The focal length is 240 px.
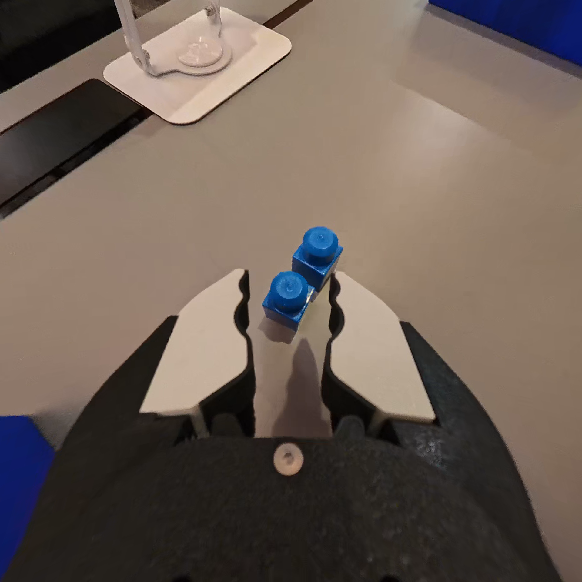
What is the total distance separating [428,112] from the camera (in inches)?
12.33

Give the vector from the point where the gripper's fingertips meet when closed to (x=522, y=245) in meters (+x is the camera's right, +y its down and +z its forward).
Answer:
(0.235, -0.036, 0.104)

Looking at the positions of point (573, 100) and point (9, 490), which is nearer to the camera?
point (9, 490)

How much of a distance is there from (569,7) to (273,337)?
0.57m

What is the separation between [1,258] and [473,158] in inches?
20.00

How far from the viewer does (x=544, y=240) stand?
0.25 meters

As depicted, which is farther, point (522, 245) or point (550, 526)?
point (522, 245)

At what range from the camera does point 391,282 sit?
0.23 metres

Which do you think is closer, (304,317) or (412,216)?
(304,317)

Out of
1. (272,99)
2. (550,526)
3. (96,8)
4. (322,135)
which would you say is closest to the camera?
(550,526)

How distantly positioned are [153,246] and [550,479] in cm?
37.8

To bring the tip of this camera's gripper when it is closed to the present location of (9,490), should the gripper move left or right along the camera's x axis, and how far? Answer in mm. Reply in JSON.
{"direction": "left", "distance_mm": 152}

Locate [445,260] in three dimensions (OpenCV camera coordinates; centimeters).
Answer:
(15.2, -3.0, 24.1)

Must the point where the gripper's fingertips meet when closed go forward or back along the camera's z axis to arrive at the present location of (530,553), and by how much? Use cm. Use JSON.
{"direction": "back", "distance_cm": 10.2}

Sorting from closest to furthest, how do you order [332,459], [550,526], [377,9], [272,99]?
[332,459] → [550,526] → [272,99] → [377,9]

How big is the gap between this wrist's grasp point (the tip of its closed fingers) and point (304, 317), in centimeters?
8.3

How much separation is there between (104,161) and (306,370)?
317mm

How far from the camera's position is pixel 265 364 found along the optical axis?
204 mm

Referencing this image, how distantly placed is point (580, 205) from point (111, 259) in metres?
0.49

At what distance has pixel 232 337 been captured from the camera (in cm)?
8.2

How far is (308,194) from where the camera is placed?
266 millimetres

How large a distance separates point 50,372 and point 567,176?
1.822ft

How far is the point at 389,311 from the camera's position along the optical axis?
97 mm

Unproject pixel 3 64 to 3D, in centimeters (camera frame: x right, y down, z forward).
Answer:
(-80.0, -63.1, 68.0)

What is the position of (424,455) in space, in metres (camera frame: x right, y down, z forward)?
(0.030, 0.036, 0.054)

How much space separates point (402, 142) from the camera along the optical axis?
29.4cm

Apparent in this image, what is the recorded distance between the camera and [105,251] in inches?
9.35
